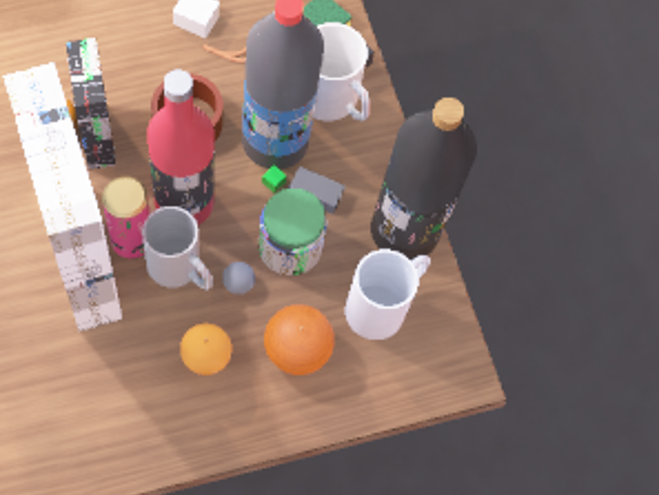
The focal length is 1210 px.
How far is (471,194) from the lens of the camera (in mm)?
2495

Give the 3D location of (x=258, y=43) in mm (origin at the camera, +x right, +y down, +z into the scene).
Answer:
(-78, -227, 1334)

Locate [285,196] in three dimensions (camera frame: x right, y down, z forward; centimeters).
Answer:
(-5.3, -6.1, 143.5)

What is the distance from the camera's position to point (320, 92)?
1.525 m

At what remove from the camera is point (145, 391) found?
1431 mm

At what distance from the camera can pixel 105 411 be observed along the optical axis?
4.650ft

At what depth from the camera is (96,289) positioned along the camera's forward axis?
1.347 m

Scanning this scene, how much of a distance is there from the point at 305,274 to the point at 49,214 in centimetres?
41.2

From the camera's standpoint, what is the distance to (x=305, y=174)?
1.531m

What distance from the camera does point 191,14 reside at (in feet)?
5.237

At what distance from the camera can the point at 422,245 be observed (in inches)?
58.28

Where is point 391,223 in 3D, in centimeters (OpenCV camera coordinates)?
(7.3, -2.9, 144.4)

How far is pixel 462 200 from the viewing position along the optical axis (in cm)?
248.8
